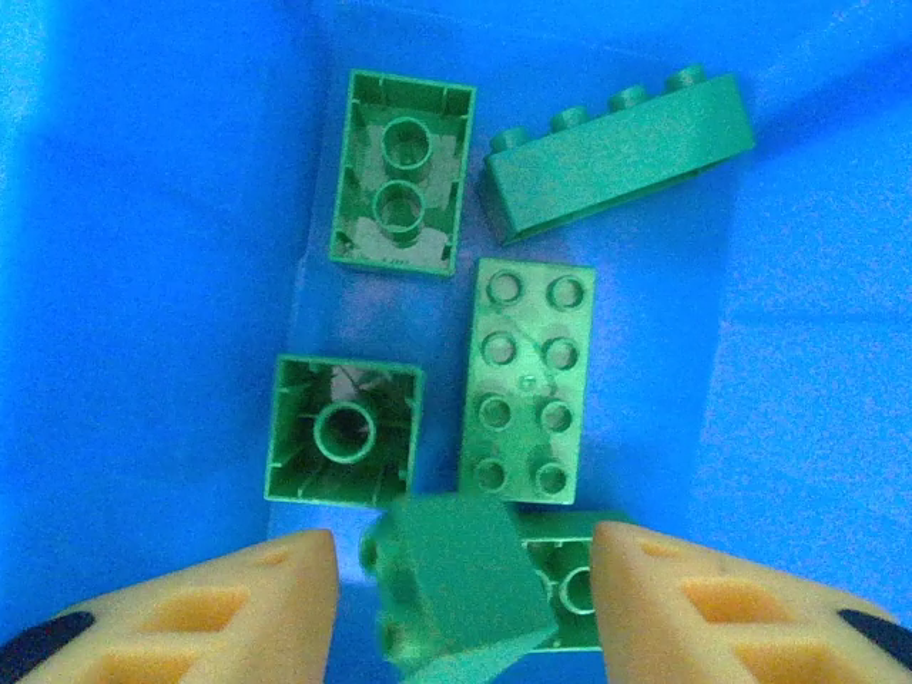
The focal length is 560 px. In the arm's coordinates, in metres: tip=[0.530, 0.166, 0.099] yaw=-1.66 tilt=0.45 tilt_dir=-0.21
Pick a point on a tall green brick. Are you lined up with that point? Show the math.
Tall green brick: at (533, 307)
Going straight down, the gripper lands at: (451, 480)
Gap right in the image ≈ 0.022 m
Gap up in the image ≈ 0.045 m
Image right, in the arm's axes = (cos(yaw), sin(yaw)) = (cos(-1.66), sin(-1.66)) = (-0.089, -0.996)
Image up, in the arm's axes = (-sin(yaw), cos(yaw)) = (0.996, -0.089)
Move = gap right * image right + gap up * image up = 0.022 * (-0.089, -0.996) + 0.045 * (0.996, -0.089) = (0.043, -0.026) m
New position = tip + move = (0.530, 0.166) + (0.043, -0.026) = (0.573, 0.140) m
Length of the move = sqrt(0.043^2 + (-0.026)^2) = 0.050 m
Lined up (within 0.02 m)? 0.050 >= 0.02, so no
